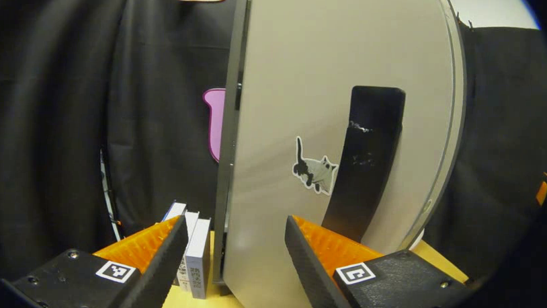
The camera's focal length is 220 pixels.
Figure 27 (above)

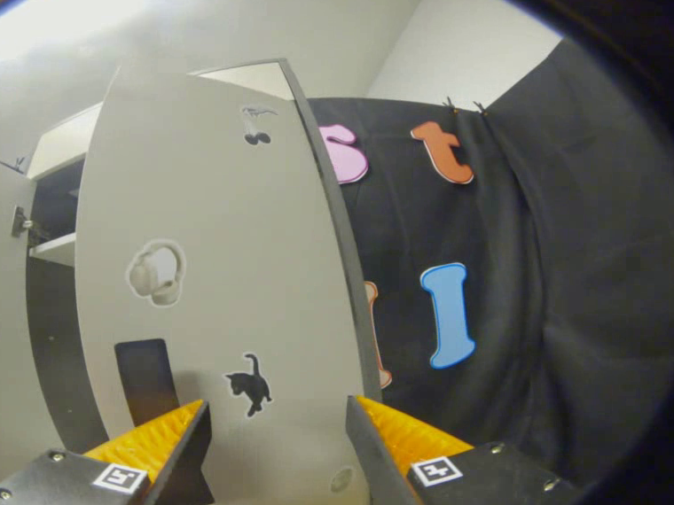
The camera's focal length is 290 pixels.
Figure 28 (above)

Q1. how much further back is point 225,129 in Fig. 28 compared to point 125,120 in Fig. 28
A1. 83 millimeters.

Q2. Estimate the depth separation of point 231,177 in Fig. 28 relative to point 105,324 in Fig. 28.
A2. Point 231,177 in Fig. 28 is farther by 114 millimeters.

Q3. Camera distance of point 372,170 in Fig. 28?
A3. 791 millimeters or so.

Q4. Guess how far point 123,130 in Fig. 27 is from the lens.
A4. Depth: 559 millimeters.

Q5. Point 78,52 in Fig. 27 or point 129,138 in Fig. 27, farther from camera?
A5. It's point 129,138 in Fig. 27.

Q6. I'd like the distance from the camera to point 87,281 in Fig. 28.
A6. Its depth is about 128 millimeters.

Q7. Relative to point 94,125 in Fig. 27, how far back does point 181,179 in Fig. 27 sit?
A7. Approximately 223 millimeters.

